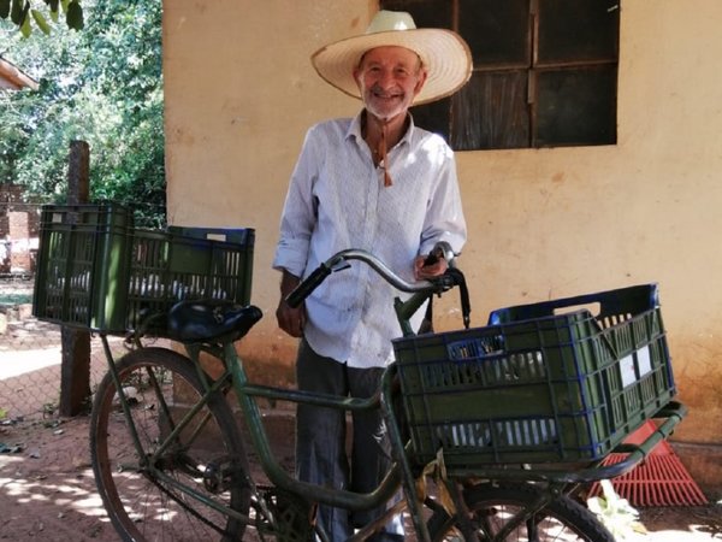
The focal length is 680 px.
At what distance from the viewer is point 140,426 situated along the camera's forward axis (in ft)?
13.4

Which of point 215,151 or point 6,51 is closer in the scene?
point 215,151

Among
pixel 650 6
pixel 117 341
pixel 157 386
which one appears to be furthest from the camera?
pixel 117 341

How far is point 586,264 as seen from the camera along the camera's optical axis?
348cm

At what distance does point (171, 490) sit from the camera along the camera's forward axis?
8.41 ft

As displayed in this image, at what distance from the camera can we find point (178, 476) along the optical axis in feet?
8.44

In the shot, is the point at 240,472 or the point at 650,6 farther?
the point at 650,6

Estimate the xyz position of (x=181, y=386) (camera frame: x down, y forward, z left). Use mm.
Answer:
(638, 3791, 999)

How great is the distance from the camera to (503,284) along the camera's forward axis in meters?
3.59

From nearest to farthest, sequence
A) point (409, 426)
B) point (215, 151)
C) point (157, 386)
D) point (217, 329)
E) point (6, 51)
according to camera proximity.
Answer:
point (409, 426), point (217, 329), point (157, 386), point (215, 151), point (6, 51)

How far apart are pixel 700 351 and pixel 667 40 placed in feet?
5.01

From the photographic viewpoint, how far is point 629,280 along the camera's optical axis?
11.3 ft

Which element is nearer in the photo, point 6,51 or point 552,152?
point 552,152

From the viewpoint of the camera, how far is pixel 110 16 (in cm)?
1462

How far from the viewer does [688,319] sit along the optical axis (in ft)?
11.1

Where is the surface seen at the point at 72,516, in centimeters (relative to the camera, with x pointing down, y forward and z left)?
(117, 325, 137)

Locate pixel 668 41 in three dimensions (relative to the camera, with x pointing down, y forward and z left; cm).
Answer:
(-111, 329, -148)

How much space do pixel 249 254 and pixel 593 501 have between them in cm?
186

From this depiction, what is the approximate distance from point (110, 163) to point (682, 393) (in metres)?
15.1

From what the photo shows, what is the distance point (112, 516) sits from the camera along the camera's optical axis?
2.76m

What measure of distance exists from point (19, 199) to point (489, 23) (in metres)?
15.7

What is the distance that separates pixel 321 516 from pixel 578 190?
208 cm

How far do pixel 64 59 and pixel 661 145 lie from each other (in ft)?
66.0
